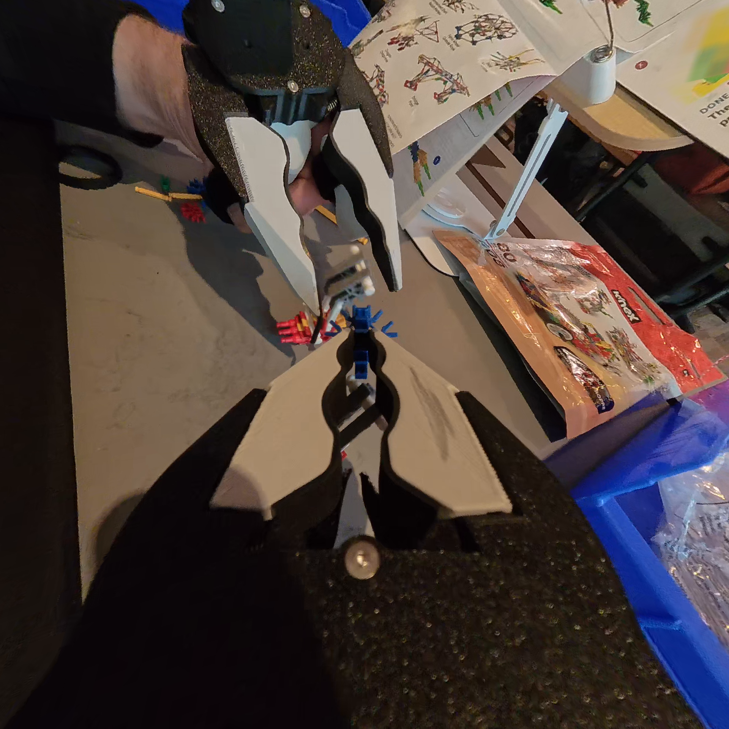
[request] Which is nearer in depth, the blue snowflake-shaped connector at column 361, row 327 or the folded instruction sheet at column 453, row 59?
[reply] The blue snowflake-shaped connector.
[request] Which is nearer to us in this shot, the spot at pixel column 88, row 224 or the grey assembly at column 347, row 276?
[reply] The grey assembly at column 347, row 276.
[request] Of the spot at pixel column 319, row 297 and the spot at pixel column 643, row 185, which has the smaller depth?
[reply] The spot at pixel column 319, row 297.
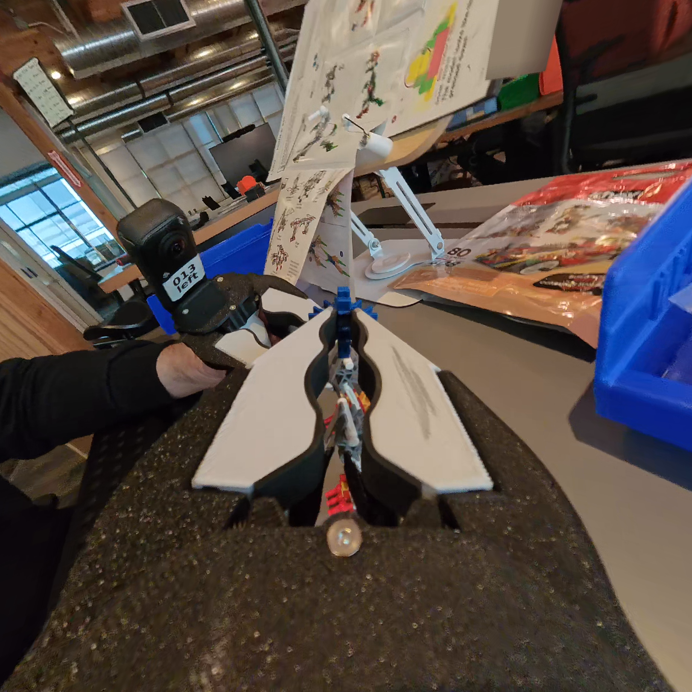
[request] Which is nearer in depth, the spot at pixel column 241, row 234 or the blue snowflake-shaped connector at column 341, row 299?
[reply] The blue snowflake-shaped connector at column 341, row 299.
[request] Which is nearer to us in this shot, the white stand at column 411, row 205 or the spot at pixel column 26, row 686?
[reply] The spot at pixel column 26, row 686.
[request] Of the spot at pixel column 32, row 289 and the spot at pixel column 214, row 459, which has the smaller depth?
[reply] The spot at pixel column 214, row 459.
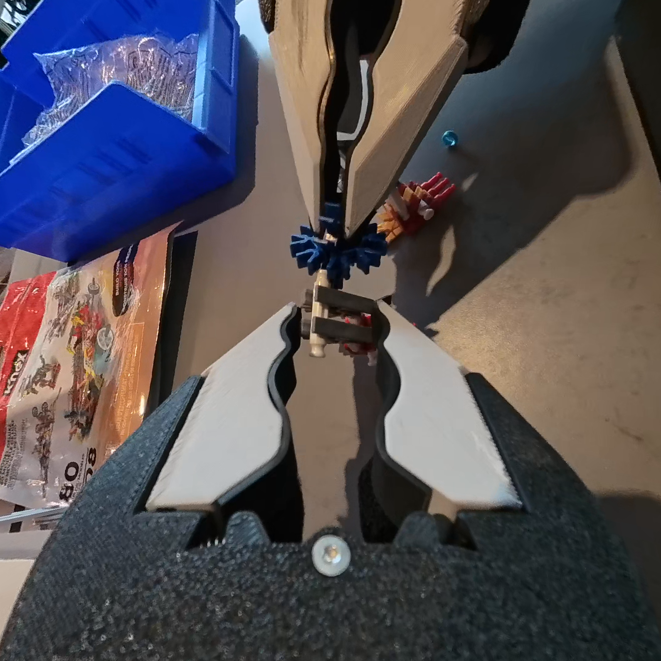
[request] Which is nearer in depth, the spot at pixel column 229, row 165 or the white rod at column 319, row 318?
[reply] The white rod at column 319, row 318.
[request] Which is nearer to us in this shot, the spot at pixel column 41, row 422 or the blue bin at column 103, row 149?
[reply] The blue bin at column 103, row 149.
[request] Of the spot at pixel column 544, row 32 and the blue connector at column 338, row 246, which has the smaller depth?
[reply] The blue connector at column 338, row 246.
